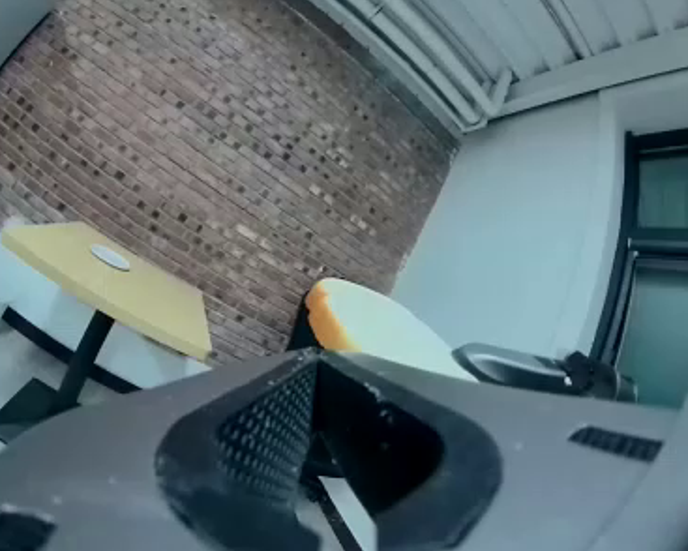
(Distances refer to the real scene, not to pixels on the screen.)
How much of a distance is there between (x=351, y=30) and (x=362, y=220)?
1345 mm

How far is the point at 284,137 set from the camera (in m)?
1.46

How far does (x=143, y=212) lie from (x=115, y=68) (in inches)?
32.21

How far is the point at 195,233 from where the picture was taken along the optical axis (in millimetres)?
1350

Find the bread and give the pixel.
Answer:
(366, 323)

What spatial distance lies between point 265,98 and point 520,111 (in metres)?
1.88

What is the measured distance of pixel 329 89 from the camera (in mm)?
1514

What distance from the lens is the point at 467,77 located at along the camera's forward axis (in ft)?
4.71

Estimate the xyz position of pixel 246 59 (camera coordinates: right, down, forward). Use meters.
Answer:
(-0.554, -1.223, 1.247)

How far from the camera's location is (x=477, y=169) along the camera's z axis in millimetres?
1894

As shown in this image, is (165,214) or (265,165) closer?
(165,214)

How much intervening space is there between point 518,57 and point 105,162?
2.70 m

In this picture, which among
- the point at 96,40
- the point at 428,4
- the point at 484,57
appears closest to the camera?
the point at 96,40

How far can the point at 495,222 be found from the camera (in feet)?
5.34

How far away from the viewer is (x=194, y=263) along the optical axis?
1.38 m

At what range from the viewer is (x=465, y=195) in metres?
1.88

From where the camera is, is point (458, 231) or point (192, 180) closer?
point (192, 180)

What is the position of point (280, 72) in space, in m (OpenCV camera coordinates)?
(-0.367, -1.188, 1.353)
